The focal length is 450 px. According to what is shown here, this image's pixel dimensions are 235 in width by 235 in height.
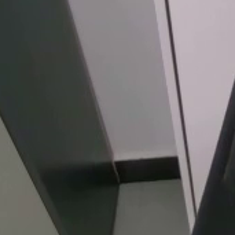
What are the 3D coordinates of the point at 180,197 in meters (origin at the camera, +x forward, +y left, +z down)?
(0.947, -0.134, 0.166)

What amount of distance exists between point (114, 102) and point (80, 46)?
132mm

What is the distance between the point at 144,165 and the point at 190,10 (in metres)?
0.607

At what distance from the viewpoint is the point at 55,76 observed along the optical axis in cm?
66.9

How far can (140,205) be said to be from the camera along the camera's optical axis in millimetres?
955

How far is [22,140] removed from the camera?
558 millimetres

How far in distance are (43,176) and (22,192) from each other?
0.031 meters

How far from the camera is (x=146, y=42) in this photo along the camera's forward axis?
761 millimetres

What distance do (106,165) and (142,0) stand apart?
34.4 centimetres

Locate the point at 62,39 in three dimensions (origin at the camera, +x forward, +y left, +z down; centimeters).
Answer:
(69.9, 7.7, -11.7)

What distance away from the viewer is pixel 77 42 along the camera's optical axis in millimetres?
772

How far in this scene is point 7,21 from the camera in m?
0.531

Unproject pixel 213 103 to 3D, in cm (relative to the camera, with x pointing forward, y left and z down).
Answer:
(46.7, -10.1, -1.4)

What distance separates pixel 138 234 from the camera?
35.86 inches

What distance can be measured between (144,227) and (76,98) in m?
0.320

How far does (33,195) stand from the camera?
61.5 cm

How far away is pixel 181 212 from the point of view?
3.009 feet
